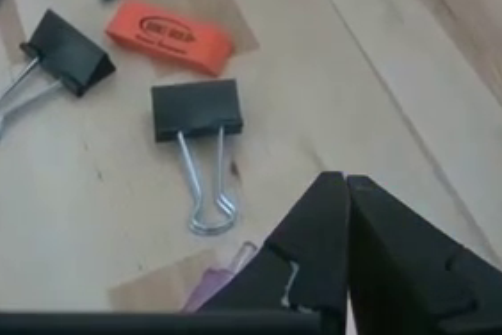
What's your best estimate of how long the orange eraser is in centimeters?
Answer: 5
